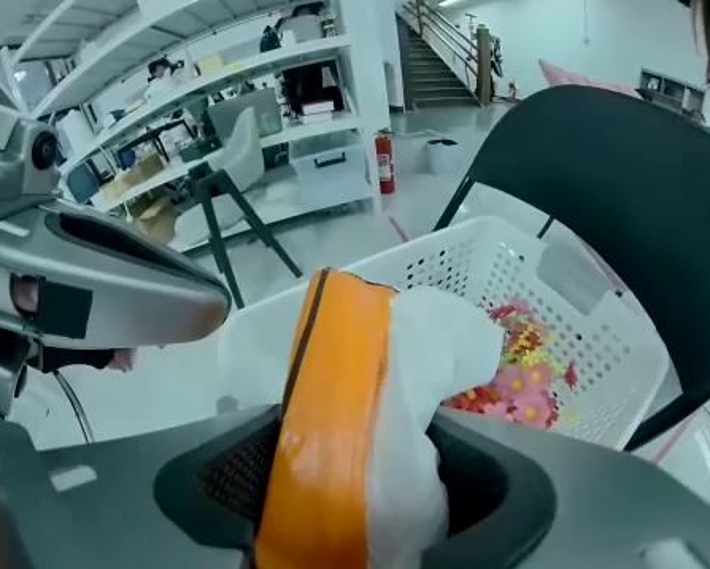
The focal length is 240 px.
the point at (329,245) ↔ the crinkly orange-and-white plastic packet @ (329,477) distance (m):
1.38
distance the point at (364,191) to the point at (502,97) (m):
4.75
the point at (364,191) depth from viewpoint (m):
1.39
